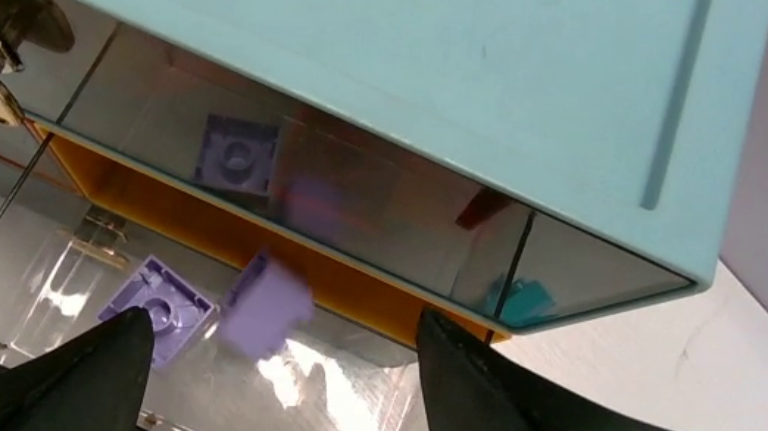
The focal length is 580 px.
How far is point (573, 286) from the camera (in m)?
0.126
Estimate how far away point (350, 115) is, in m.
0.101
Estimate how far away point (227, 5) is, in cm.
10.5
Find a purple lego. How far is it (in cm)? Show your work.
Pixel: (155, 287)
Edge pixels: (124, 286), (187, 339)
Span in pixels = √((187 − 124)² + (339 − 286)²) = 82 px
Physical span ≈ 3.0 cm
Depth = focal length × physical span ÷ span in pixels = 580 × 3.0 ÷ 82 = 21.2 cm
